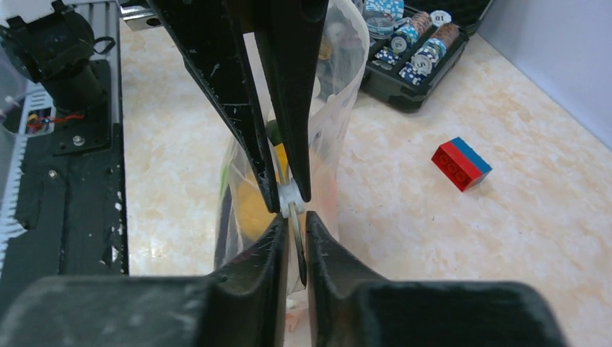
Tell me: pixel 304,145 or pixel 63,57, which is nearer the camera?
=> Pixel 304,145.
What's the range from the camera to pixel 477,233, in millimetres?
=> The camera is 388 mm from pixel 477,233.
If I'm looking through this camera, how far away is pixel 177,99, in millimetres?
=> The camera is 493 mm from pixel 177,99.
Depth reading at pixel 430,242, in millimetres?
=> 378 mm.
For the log: distance between pixel 63,57 and pixel 368,191, in millimetres?
=> roughly 415 mm
Taking 230 mm as the threshold, is pixel 521,170 beyond it from the camera?
=> Yes.
what depth is pixel 368,191 at
[millimetres]
=> Its depth is about 415 mm.
